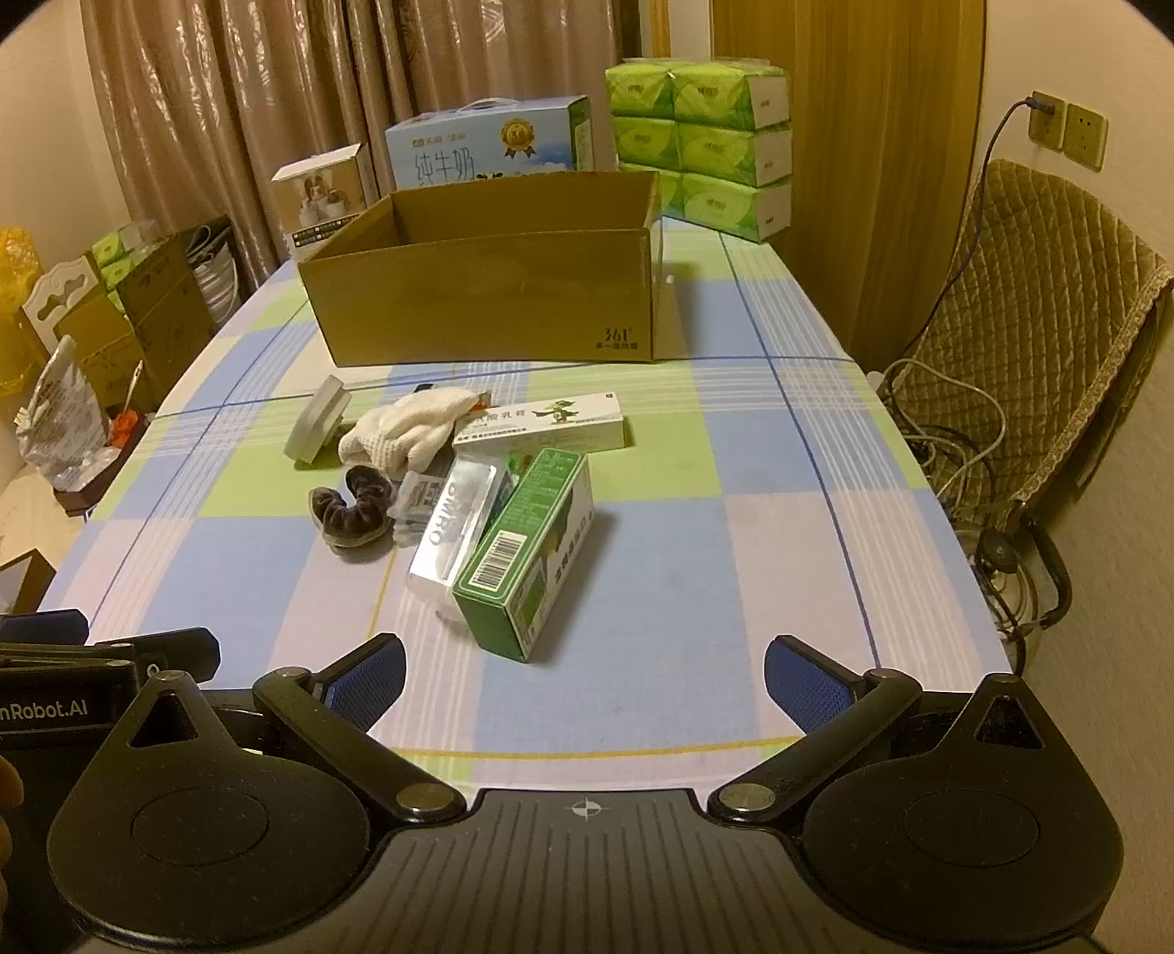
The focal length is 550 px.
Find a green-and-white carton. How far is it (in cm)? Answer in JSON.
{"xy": [515, 574], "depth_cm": 28.5}
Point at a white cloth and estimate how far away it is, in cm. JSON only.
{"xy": [397, 439], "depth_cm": 37.4}
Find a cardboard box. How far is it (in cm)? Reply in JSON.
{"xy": [515, 266], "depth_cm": 42.7}
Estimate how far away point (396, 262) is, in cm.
43.3
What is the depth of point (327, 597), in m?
0.34
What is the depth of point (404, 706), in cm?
28.5
